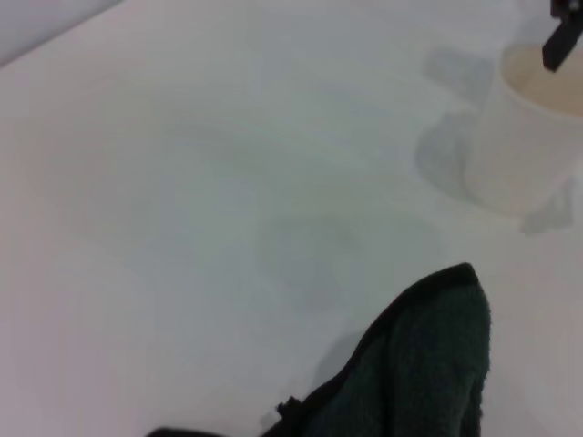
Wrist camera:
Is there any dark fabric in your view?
Yes, there is.
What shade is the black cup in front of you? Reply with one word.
White
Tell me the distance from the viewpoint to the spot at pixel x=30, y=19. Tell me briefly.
0.399 m, roughly.
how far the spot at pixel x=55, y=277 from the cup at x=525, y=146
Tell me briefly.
~0.246 m
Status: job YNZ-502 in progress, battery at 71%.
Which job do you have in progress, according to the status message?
The job in progress is YNZ-502.
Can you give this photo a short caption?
A dark cloth and a pale cup on a plain white surface.
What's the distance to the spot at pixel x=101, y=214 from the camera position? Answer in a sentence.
That's 0.301 m.
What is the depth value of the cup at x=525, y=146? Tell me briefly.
Estimated at 0.290 m.
